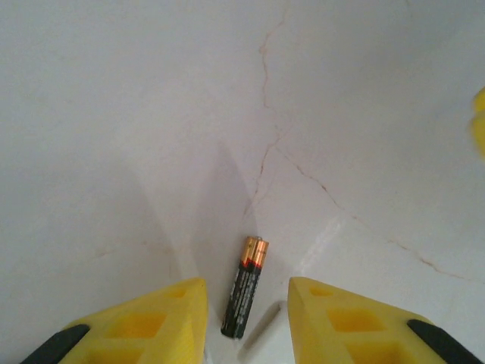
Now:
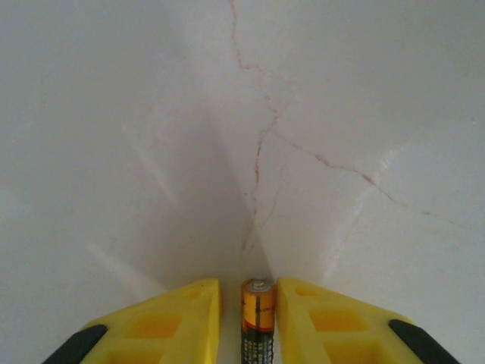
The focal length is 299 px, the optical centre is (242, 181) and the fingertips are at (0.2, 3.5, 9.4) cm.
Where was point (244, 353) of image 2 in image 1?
[240, 282]
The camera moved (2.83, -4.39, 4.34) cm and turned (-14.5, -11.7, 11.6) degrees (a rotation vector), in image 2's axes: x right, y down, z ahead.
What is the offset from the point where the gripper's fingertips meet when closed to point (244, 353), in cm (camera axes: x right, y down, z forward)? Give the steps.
Match in image 1: (240, 282)
Lens distortion: small
Without the rotation = (240, 282) rotated by (14.5, 11.7, -11.6) degrees = (313, 197)
Shift in y = 197 - 353 = -156 px
Pixels from centre = 197 - 181 = 16 px
Depth = (focal length · move down - pixels from centre · move ahead) / shift = (299 · (-4.39) - 16 · 4.34) / (-156) = (-1312.61 - 69.44) / (-156) = -1382.05 / (-156) = 8.9 cm
Right of the camera = (x - centre x) · depth / focal length = (244 - 242) · 8.9 / 299 = 0.1 cm
Down from the camera = (y - centre y) · depth / focal length = (353 - 181) · 8.9 / 299 = 5.1 cm
Offset = (right, down, depth) - fingertips = (0.1, 5.1, 8.9) - (0.2, 3.5, 9.4) = (-0.1, 1.6, -0.5) cm
Between the fingers? maybe
